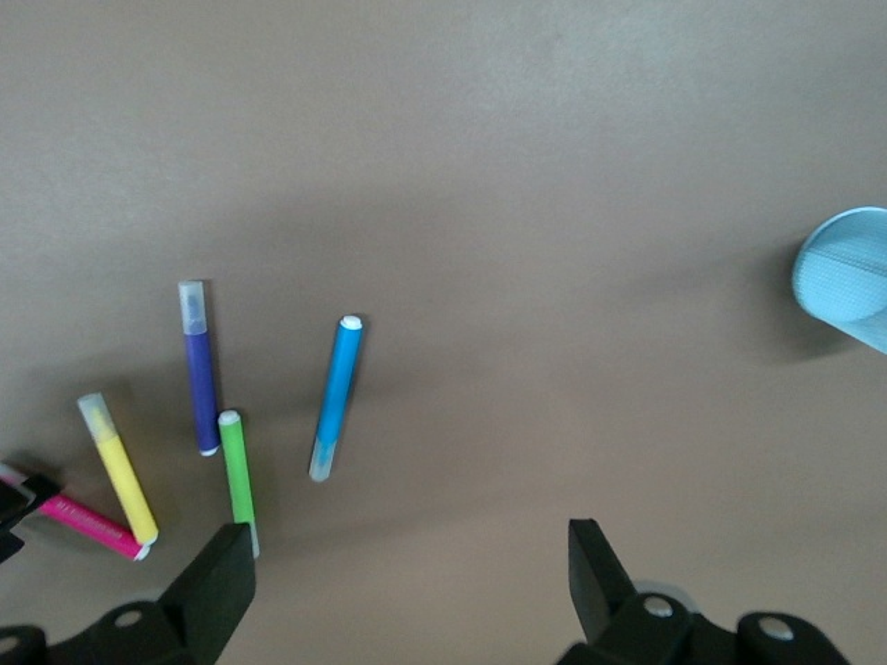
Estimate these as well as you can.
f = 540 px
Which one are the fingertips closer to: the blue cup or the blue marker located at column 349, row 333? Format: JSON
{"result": "blue marker"}
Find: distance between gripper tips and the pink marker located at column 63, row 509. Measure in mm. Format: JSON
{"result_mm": 392}
